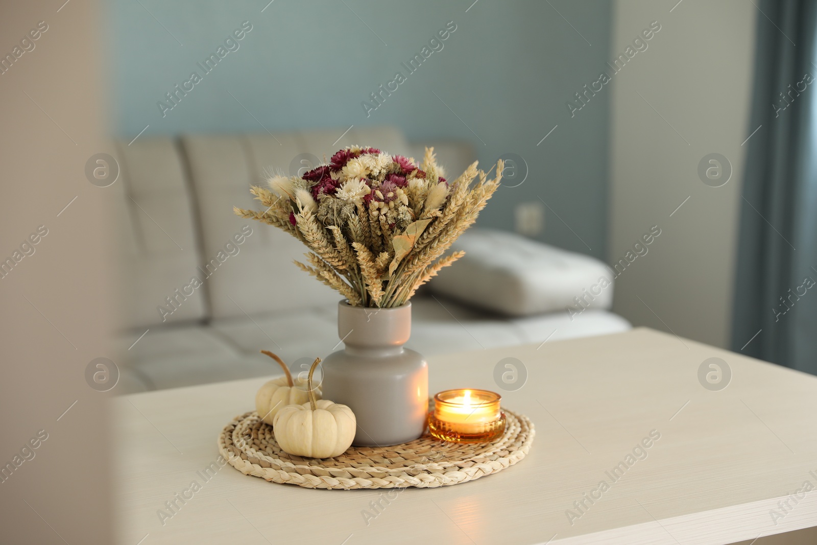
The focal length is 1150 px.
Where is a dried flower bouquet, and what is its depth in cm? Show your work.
Position in the image: (376, 220)
Opposite edges: (239, 215), (476, 215)
Size in the image = 476 - 239 = 237 px
Actual size ≈ 26.5 cm
Distance from the camera = focal length · actual size / size in the image = 1150 · 26.5 / 237 = 128.6 cm
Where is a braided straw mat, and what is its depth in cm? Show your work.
Position in the image: (373, 460)
Opposite edges: (225, 457), (527, 453)
Size in the image = √((527 - 225)² + (457 - 453)²) = 302 px
Actual size ≈ 34.3 cm
Distance from the camera = focal length · actual size / size in the image = 1150 · 34.3 / 302 = 130.6 cm
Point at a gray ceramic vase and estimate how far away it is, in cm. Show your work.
Position in the image: (378, 374)
Opposite edges: (363, 307), (394, 443)
Size in the image = √((394 - 363)² + (443 - 307)²) = 139 px
Actual size ≈ 16.3 cm
Distance from the camera = focal length · actual size / size in the image = 1150 · 16.3 / 139 = 134.9 cm
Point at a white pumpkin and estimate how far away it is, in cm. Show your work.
Position in the image: (314, 426)
Opposite edges: (273, 427), (356, 426)
Size in the image = √((356 - 273)² + (427 - 426)²) = 83 px
Actual size ≈ 9.4 cm
Distance from the camera = focal length · actual size / size in the image = 1150 · 9.4 / 83 = 130.2 cm
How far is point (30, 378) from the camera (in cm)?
69.1
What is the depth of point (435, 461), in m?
1.30
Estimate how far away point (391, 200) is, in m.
1.26
